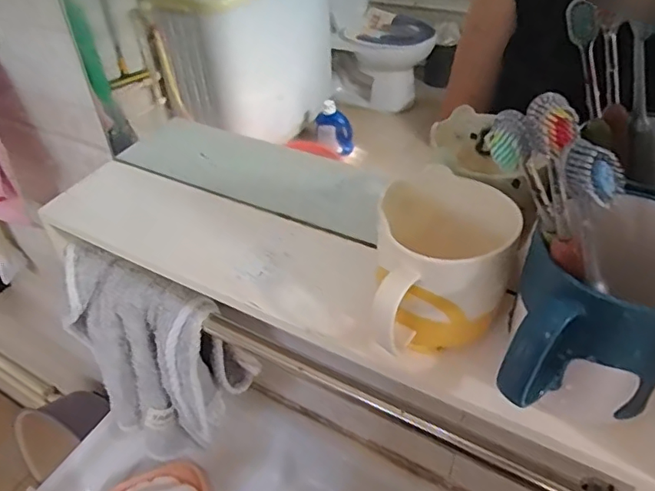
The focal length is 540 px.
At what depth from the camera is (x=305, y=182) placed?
1.600ft

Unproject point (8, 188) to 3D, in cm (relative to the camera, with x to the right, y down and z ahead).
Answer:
(-35.5, -6.4, 58.1)

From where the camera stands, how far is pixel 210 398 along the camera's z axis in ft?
1.894

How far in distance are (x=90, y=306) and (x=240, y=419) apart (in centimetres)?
26.9

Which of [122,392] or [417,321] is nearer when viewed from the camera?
[417,321]

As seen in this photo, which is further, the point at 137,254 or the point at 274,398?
the point at 274,398

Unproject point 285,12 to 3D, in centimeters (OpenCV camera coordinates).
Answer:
(-17.8, -97.2, 221.7)

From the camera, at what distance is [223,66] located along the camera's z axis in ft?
7.475

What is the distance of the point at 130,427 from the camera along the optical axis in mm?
632

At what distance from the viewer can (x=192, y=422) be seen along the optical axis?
54.2 centimetres

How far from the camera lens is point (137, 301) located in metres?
0.490

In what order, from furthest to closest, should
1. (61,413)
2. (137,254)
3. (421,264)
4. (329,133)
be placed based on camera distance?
(329,133) → (61,413) → (137,254) → (421,264)

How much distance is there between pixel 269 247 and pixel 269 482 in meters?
0.368

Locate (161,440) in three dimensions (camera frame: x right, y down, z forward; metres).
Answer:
(-0.174, 0.204, 0.567)

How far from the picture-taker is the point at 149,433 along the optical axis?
1.834 feet

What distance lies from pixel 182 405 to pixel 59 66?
1.163ft

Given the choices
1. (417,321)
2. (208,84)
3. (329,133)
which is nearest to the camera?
(417,321)

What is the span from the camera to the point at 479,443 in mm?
390

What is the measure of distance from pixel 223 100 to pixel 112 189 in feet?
6.367

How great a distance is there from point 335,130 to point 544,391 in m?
2.314

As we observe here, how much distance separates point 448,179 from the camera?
13.52 inches

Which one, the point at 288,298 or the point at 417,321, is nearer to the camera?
the point at 417,321

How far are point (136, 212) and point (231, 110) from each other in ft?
6.468
